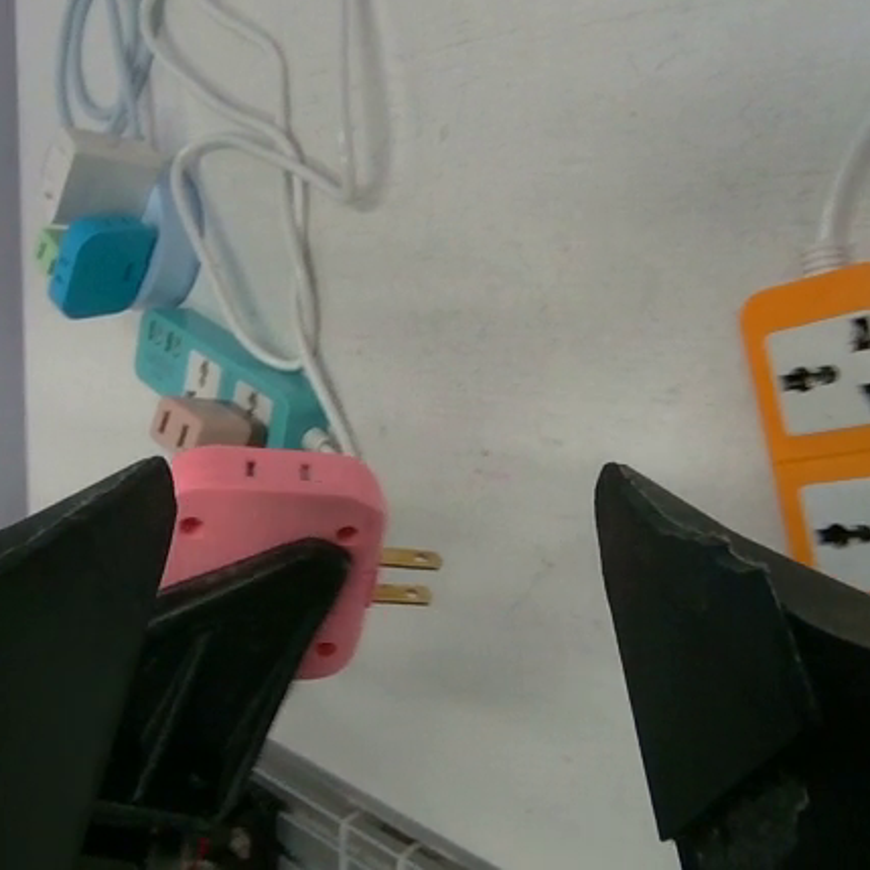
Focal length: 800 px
The pink plug adapter at (246,499) sits 4.5cm from the gripper's fingertips.
In the photo, the power strip at (868,463) is found to the right of the gripper.
For the fingertips to be even with the power strip at (868,463), the arm must advance 5.3cm.
